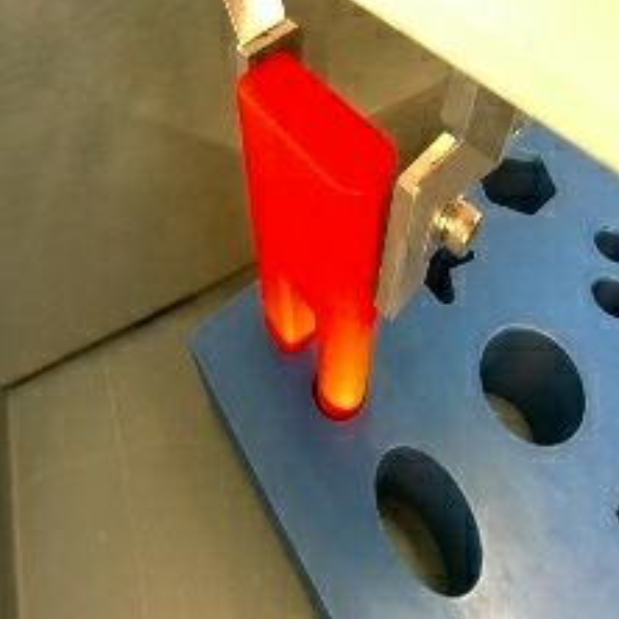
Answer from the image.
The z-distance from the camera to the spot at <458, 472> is 0.17 m.
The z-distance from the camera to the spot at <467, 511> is 0.17 m.
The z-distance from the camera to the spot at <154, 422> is 0.23 m.
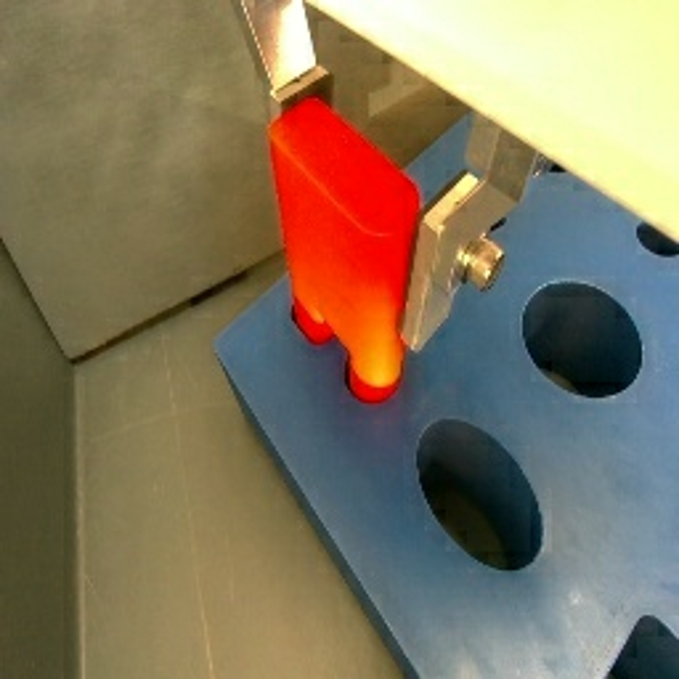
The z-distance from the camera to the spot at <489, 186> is 0.13 m.
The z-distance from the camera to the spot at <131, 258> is 0.25 m.
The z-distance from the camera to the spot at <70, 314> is 0.24 m.
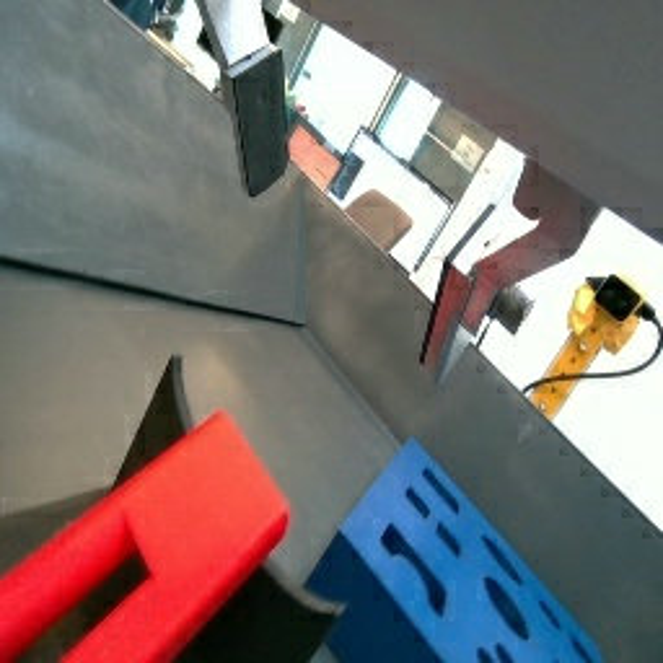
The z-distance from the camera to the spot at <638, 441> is 2.25 m.
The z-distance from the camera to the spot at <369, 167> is 2.60 m.
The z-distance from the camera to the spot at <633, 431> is 2.27 m.
